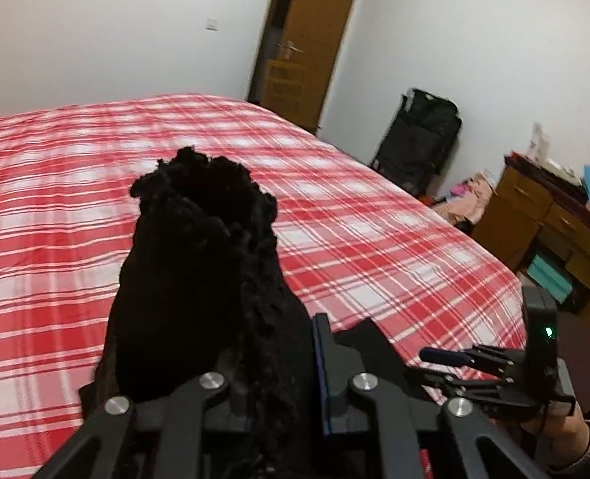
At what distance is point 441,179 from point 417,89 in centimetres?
75.2

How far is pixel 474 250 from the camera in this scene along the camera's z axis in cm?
69.0

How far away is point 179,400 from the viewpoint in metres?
0.069

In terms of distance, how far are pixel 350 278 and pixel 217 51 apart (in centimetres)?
226.8

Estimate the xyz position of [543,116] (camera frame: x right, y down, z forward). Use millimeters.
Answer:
(1625, -811, 1428)

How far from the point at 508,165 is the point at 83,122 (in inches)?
75.03

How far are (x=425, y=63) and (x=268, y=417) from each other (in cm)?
268.8

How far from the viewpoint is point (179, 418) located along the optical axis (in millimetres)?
62

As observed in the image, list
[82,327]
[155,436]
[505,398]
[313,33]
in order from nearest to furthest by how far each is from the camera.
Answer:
1. [155,436]
2. [505,398]
3. [82,327]
4. [313,33]

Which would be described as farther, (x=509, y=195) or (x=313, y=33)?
(x=313, y=33)

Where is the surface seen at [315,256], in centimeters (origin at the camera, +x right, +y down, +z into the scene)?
(3.3, 2.8, 51.2)

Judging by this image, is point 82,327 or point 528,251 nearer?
point 82,327

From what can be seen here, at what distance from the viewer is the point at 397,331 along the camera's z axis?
409 millimetres

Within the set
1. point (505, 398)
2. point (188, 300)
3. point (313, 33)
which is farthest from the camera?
point (313, 33)

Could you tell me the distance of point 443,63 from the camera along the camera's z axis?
1934 mm

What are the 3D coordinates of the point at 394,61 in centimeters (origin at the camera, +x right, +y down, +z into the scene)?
(86.5, -154.1, 228.3)

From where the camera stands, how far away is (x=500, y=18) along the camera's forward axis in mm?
1440

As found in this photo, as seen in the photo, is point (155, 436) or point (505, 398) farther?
point (505, 398)

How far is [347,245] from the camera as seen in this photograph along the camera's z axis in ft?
1.859

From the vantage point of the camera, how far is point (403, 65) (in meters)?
2.229

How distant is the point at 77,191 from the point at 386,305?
601mm

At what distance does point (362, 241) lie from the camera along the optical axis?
0.591 metres

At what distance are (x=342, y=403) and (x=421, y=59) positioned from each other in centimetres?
270.7
